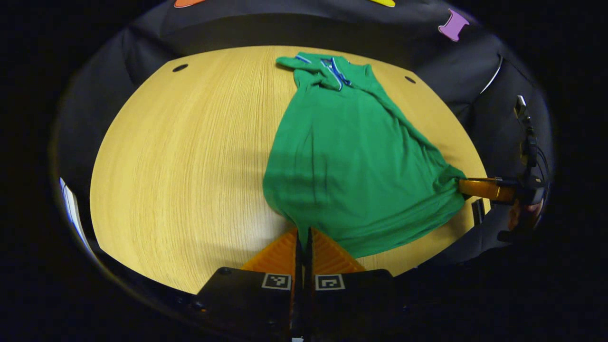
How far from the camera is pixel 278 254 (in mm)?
106

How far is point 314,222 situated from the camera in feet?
0.576

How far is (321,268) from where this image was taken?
9.1cm

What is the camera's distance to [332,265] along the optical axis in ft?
0.308

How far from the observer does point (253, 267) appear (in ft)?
0.292

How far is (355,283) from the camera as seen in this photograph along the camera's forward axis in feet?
0.212
